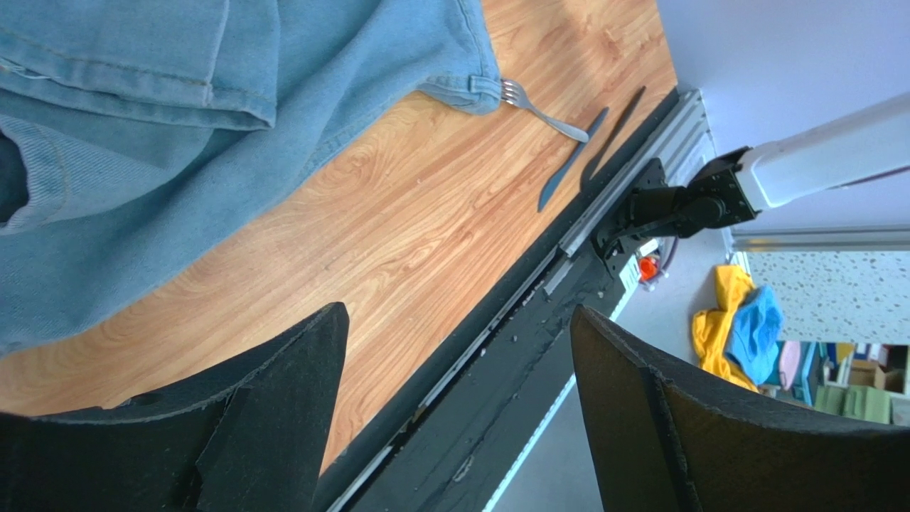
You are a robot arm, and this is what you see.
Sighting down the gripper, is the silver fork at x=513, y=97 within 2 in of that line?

no

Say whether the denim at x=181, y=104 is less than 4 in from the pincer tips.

no

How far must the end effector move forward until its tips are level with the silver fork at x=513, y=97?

12.9 in

